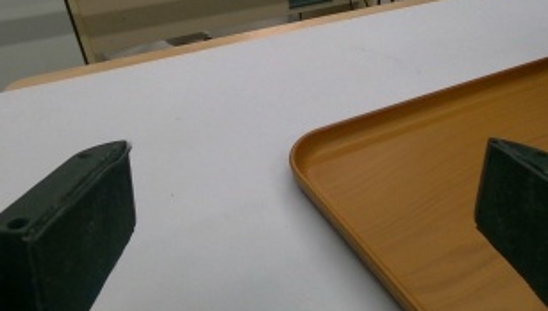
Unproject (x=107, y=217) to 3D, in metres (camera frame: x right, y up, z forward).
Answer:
(-0.035, -0.013, 0.081)

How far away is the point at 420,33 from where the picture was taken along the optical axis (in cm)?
42.1

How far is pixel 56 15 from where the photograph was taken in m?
1.164

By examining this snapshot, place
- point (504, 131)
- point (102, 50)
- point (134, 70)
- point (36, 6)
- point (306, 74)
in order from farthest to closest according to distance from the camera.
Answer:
point (102, 50) > point (36, 6) > point (134, 70) > point (306, 74) > point (504, 131)

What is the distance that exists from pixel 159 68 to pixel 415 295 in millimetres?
315

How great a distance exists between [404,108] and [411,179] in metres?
0.067

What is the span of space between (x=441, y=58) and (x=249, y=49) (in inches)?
7.59

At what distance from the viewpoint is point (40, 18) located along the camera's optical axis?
3.765 feet

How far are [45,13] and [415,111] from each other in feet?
4.132

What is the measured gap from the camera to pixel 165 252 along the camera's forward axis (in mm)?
187

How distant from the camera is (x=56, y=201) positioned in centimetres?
6.6

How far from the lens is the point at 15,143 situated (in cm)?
27.8

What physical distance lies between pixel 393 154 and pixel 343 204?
0.182 ft

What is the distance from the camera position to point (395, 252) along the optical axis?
17.7 centimetres

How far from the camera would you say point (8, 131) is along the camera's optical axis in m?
0.294

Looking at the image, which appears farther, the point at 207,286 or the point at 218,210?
the point at 218,210

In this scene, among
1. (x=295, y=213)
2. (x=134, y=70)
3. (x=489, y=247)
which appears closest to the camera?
(x=489, y=247)

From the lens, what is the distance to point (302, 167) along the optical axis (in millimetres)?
228

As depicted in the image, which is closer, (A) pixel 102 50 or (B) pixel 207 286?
(B) pixel 207 286

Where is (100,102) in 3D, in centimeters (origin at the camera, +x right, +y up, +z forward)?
(-14.9, 4.5, 32.5)

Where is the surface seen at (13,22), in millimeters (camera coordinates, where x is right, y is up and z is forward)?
(-790, 403, 1121)

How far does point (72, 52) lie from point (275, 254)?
4.286 ft

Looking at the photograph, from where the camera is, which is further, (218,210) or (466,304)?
(218,210)
